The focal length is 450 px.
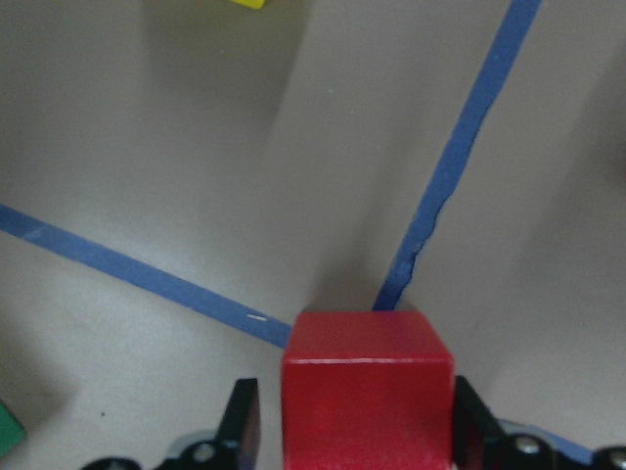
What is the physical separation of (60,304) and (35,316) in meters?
0.01

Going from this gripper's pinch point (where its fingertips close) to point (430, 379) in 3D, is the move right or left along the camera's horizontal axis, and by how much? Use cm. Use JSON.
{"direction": "right", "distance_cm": 2.1}

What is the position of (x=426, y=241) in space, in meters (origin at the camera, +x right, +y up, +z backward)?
(0.041, -0.004, -0.171)

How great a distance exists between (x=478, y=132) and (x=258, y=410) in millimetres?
122

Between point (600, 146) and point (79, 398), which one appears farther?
point (79, 398)

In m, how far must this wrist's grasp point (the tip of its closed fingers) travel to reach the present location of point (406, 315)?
0.04

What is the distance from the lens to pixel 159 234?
0.578 feet

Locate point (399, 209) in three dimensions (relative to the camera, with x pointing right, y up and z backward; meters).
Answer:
(0.030, 0.009, -0.170)

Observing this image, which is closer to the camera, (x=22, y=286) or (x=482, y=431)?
(x=482, y=431)

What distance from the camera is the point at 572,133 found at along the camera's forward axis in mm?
164

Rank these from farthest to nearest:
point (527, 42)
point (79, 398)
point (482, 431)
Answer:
point (79, 398), point (527, 42), point (482, 431)

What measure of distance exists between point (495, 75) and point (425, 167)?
0.04 m

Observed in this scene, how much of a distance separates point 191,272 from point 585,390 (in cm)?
16.0

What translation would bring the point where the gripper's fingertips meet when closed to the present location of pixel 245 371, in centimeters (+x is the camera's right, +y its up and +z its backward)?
(-4.0, 0.4, -2.1)

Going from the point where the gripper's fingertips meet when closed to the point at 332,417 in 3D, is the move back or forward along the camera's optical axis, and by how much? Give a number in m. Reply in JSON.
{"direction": "back", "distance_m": 0.032}

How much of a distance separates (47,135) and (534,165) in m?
0.18

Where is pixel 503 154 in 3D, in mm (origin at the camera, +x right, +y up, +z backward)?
(68, 29, -166)

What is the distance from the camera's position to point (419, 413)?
0.13 meters

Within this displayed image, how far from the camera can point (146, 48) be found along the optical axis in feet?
0.55

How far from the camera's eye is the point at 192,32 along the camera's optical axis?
0.17 meters

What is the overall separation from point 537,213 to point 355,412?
10.0cm

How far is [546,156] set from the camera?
0.17 meters

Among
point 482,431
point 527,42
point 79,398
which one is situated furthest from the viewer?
point 79,398

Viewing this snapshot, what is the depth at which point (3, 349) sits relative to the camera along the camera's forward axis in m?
0.18

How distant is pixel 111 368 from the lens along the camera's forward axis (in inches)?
7.21

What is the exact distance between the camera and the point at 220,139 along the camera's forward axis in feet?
0.56

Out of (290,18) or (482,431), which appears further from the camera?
(290,18)
